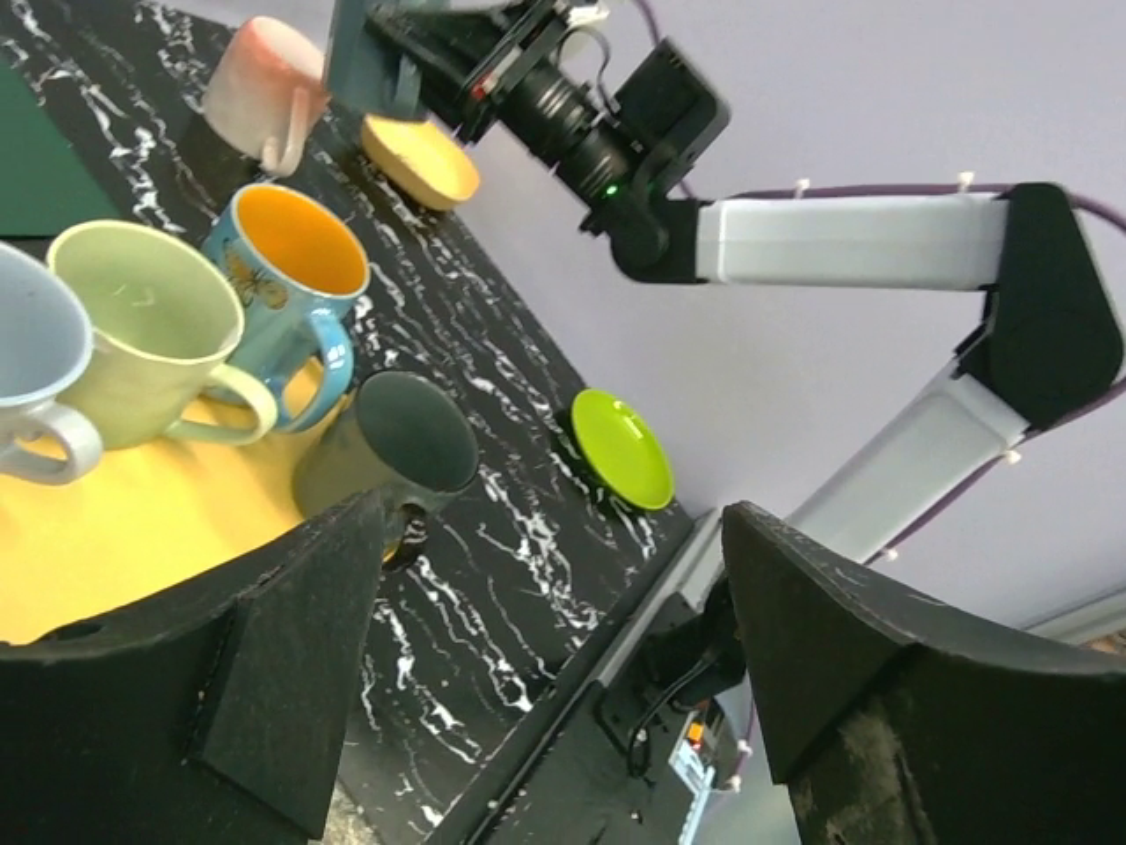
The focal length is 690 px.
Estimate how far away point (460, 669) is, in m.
0.446
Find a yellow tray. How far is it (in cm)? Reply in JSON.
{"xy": [166, 509], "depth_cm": 36.7}
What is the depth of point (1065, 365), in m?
0.368
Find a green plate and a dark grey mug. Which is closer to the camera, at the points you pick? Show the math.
Green plate: at (620, 448), depth ≈ 76.1 cm
Dark grey mug: at (400, 440), depth ≈ 44.0 cm
Depths: 44.0 < 76.1
Closer: dark grey mug
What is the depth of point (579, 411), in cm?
72.8
